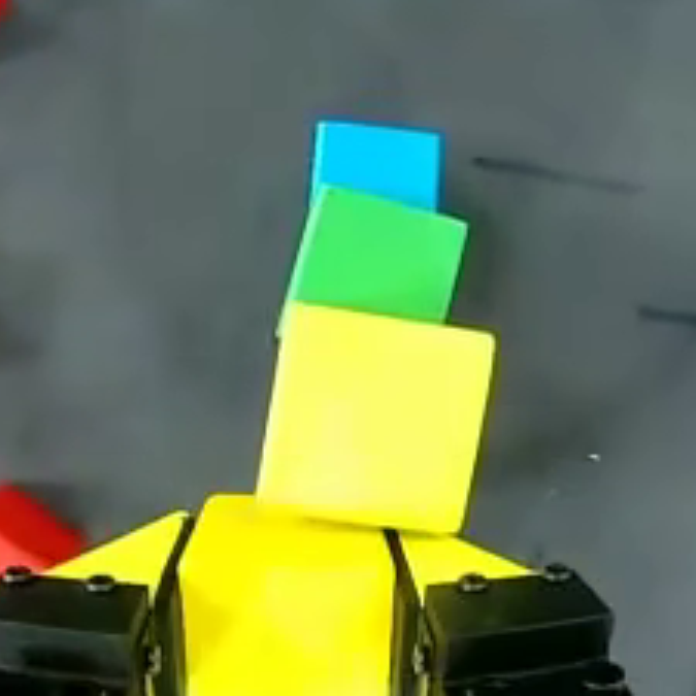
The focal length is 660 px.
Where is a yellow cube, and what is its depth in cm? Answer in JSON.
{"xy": [375, 397], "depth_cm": 8.8}
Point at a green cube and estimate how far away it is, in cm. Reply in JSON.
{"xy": [375, 258], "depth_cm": 11.8}
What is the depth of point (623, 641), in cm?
17.4
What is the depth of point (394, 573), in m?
0.083
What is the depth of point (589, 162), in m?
0.181
